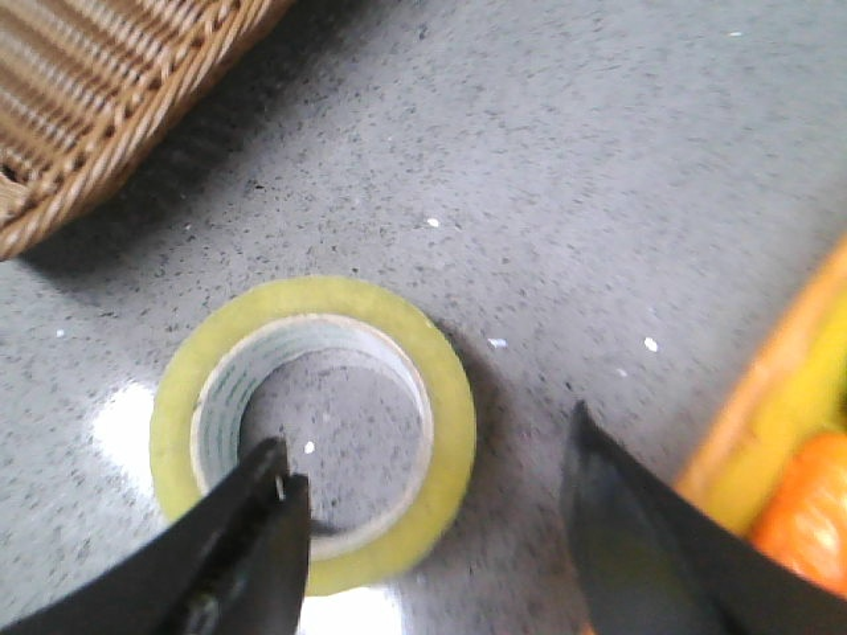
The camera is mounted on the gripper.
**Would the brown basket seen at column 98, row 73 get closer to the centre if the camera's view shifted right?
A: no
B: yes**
A

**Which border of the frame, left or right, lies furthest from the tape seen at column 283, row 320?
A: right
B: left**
A

